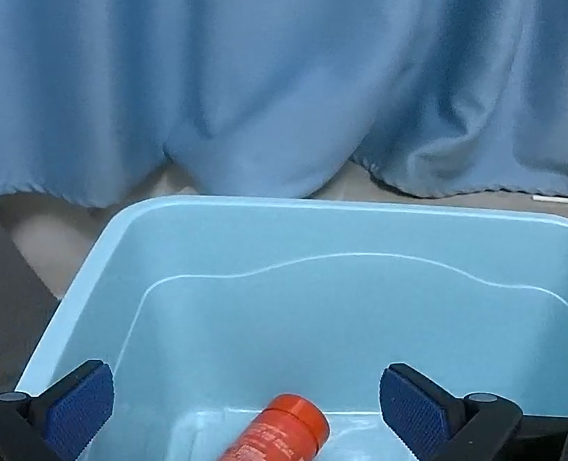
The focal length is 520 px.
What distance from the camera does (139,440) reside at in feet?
0.954

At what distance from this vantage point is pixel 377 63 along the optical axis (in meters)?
0.618

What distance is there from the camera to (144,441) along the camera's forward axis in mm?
300

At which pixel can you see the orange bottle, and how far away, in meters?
(254, 454), 0.294 meters

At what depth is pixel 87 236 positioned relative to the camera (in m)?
0.891

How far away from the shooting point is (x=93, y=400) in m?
0.119

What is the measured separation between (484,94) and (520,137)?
0.448 feet

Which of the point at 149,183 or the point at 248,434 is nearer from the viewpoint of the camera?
the point at 248,434

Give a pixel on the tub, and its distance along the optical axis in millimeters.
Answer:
[89, 265], 257 millimeters

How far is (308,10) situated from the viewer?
63.3 cm

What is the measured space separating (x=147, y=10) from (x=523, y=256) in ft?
1.982

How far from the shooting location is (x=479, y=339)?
34.5 centimetres

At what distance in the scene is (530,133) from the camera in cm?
74.4

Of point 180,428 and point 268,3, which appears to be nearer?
point 180,428

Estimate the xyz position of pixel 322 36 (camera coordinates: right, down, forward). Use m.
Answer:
(0.051, -0.248, 0.639)

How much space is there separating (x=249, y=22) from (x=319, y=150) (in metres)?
0.195

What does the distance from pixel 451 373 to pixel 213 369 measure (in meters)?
0.173

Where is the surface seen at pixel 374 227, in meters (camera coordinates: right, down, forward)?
(0.056, -0.002, 0.324)
